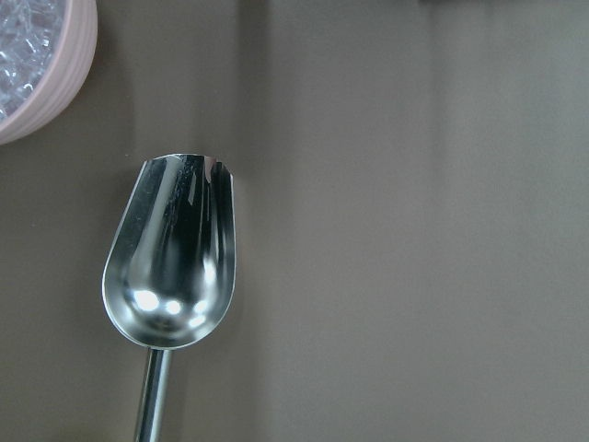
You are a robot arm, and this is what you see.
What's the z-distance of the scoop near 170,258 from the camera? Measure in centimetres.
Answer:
32.3
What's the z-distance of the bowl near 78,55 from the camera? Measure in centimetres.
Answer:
27.6
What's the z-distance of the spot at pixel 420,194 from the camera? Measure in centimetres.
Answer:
34.2
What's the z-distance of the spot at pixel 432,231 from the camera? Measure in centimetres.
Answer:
34.4
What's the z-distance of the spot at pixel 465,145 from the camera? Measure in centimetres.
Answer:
33.8
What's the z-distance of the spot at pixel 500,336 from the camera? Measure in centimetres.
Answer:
34.7
